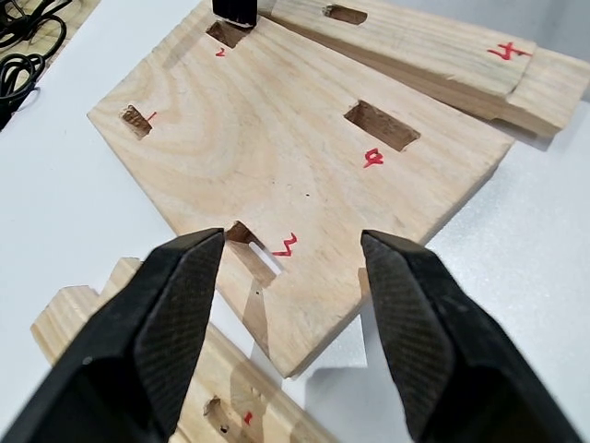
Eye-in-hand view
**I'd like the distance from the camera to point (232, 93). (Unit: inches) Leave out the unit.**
6.8

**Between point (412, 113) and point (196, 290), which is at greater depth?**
point (412, 113)

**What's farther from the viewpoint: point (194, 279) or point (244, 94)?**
point (244, 94)

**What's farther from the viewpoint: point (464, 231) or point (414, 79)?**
point (414, 79)

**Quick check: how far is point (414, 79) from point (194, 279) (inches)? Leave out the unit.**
6.2

